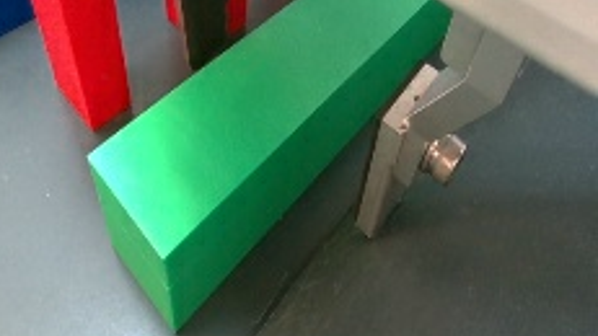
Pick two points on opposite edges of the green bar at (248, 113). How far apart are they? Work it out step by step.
True size ≈ 5.3 cm
Opposite edges: (202, 71), (314, 174)
Size in pixels = √((314 - 202)² + (174 - 71)²) = 152 px
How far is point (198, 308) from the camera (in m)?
0.14
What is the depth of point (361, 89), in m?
0.16
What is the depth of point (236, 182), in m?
0.12
